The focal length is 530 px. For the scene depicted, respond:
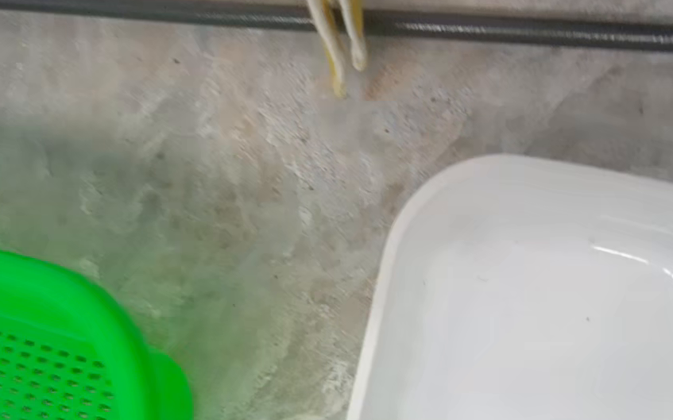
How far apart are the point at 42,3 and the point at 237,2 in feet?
0.426

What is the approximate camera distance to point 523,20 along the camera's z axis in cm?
28.4

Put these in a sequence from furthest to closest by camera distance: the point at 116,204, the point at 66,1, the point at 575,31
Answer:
the point at 66,1 > the point at 116,204 > the point at 575,31

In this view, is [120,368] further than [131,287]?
No

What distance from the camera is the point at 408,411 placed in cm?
26.6

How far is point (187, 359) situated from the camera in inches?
12.20

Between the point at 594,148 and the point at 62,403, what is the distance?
1.058ft

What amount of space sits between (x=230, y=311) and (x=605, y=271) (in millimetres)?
204

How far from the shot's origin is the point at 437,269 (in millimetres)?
275

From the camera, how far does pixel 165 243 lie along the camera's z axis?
330 millimetres

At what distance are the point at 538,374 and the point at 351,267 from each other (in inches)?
4.42

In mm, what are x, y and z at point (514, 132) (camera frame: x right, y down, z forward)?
(99, -39, 288)

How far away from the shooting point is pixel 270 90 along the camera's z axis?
33.6 centimetres

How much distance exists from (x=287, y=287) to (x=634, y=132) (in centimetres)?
20.5

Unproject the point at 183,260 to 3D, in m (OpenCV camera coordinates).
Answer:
(-0.086, 0.029, 0.325)

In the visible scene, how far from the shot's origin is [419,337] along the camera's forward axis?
0.271 metres

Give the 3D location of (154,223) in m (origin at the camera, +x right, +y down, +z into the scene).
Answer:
(-0.104, 0.009, 0.336)

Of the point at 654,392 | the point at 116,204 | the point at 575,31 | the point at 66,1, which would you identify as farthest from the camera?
the point at 66,1

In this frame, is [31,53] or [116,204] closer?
[116,204]

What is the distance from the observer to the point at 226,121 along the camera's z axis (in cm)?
33.9

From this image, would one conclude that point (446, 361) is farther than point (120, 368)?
Yes

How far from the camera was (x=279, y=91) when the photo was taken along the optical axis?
13.15 inches

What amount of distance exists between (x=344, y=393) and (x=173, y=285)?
116 millimetres
